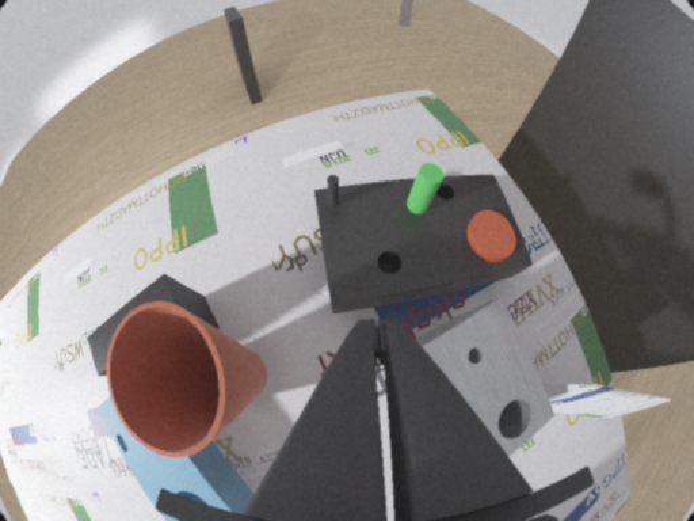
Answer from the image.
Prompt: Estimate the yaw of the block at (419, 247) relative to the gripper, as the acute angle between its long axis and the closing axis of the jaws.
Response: 11°

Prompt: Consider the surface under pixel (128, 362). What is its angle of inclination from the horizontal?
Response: 84°

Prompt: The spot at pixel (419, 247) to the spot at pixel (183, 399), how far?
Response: 174mm

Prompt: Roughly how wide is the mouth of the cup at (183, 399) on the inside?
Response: 59mm

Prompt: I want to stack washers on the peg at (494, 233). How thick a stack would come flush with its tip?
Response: 7mm

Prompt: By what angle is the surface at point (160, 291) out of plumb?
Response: 89°

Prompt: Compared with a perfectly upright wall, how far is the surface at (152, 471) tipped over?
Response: 90°

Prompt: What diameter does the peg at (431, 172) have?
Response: 16mm

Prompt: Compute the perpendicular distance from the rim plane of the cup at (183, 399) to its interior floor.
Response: 97mm

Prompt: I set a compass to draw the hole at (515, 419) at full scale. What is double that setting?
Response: 22mm

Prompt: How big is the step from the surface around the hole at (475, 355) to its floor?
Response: 10mm

